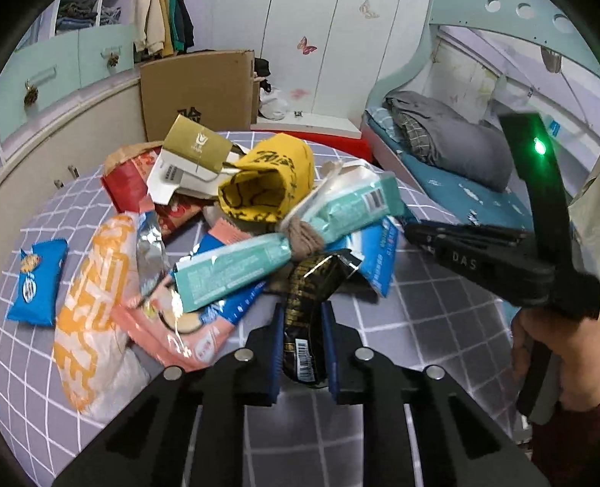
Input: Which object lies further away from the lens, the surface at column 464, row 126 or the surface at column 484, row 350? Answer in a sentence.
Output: Of the pair the surface at column 464, row 126 and the surface at column 484, row 350, the one farther out is the surface at column 464, row 126.
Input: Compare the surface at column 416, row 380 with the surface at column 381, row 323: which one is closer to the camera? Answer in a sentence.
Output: Between the surface at column 416, row 380 and the surface at column 381, row 323, the one more in the foreground is the surface at column 416, row 380.
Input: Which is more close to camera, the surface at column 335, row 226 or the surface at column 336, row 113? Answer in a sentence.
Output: The nearer to the camera, of the surface at column 335, row 226 and the surface at column 336, row 113, is the surface at column 335, row 226.
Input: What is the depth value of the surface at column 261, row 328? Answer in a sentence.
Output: The distance between the lens and the surface at column 261, row 328 is 9.4 cm.
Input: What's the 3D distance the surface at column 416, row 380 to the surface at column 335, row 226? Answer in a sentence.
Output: As the crow flies, the surface at column 416, row 380 to the surface at column 335, row 226 is 9.3 cm.
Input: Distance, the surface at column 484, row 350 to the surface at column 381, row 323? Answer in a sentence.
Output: Measured point to point, the surface at column 484, row 350 and the surface at column 381, row 323 are 10.5 cm apart.
